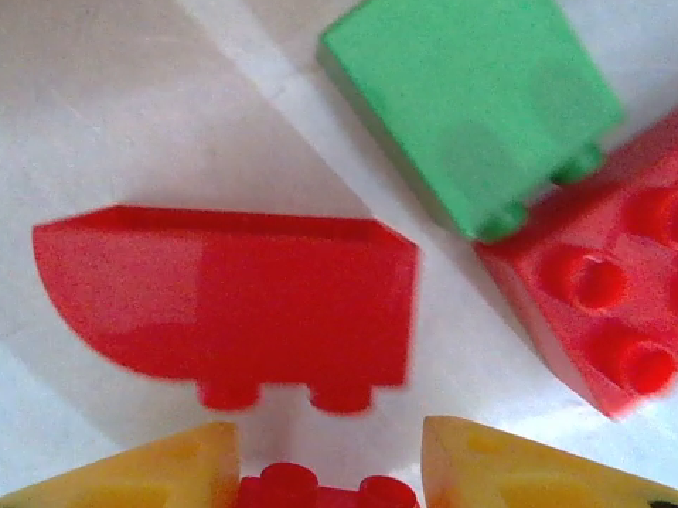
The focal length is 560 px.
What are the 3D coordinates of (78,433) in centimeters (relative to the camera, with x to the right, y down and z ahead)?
(-4.8, 3.3, 10.2)

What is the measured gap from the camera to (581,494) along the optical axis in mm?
70

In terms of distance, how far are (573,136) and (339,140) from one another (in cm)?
3.8

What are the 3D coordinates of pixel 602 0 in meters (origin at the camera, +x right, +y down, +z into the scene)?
(0.047, -0.045, 0.097)

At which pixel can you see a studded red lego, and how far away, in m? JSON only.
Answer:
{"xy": [651, 280], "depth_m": 0.085}

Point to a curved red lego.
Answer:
(225,293)

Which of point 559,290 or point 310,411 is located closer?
point 559,290

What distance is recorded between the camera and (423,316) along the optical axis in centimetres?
10.4

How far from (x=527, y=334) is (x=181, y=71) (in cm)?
7.9

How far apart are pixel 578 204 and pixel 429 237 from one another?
26 millimetres

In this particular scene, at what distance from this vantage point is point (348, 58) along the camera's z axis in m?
0.08

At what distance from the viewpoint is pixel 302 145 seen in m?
0.10

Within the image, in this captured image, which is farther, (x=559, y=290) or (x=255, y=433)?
(x=255, y=433)

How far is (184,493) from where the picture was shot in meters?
0.07

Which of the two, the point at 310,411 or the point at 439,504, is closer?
the point at 439,504

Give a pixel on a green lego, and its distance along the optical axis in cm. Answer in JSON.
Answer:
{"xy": [469, 67], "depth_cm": 8.2}

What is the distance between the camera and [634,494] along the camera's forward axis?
0.07 meters

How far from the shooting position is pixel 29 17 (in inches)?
3.51

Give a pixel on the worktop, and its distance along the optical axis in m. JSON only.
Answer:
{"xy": [7, 111], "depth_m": 0.091}

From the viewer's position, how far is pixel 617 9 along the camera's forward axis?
0.10 meters

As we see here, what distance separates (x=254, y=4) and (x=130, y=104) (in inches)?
1.06
